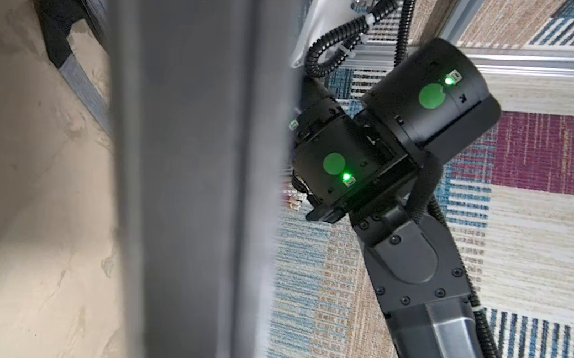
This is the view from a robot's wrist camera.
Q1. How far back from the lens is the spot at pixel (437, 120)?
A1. ~306 mm

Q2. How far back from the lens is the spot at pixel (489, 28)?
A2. ~737 mm

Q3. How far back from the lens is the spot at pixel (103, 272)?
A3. ~355 mm

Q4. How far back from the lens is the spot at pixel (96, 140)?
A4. ~316 mm

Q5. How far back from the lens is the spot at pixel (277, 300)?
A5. ~741 mm

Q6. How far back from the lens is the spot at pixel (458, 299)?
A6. ~305 mm

